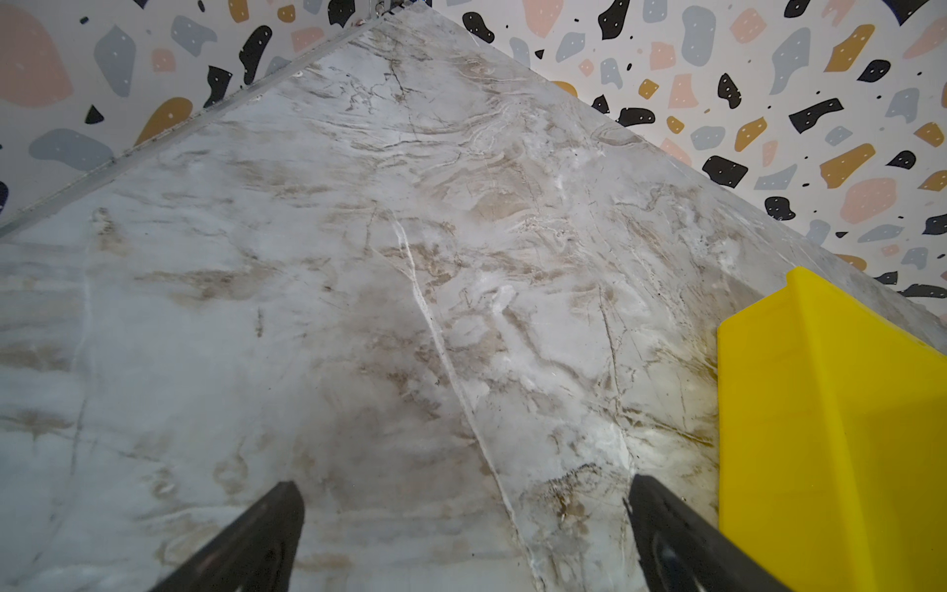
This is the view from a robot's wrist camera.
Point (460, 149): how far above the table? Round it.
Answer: It's 0 cm up.
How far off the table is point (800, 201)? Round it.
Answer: Its height is 2 cm.
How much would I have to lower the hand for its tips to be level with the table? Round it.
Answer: I'd estimate 9 cm.
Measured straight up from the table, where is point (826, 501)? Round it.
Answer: It's 7 cm up.
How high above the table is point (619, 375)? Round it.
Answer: It's 0 cm up.
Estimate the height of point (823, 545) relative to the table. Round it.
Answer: It's 7 cm up.
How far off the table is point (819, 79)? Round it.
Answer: It's 12 cm up.
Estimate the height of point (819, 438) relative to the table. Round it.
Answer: Its height is 7 cm.
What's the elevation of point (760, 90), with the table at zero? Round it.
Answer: Its height is 9 cm.
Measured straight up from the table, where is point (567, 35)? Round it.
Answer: It's 4 cm up.
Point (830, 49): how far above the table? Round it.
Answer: It's 14 cm up.
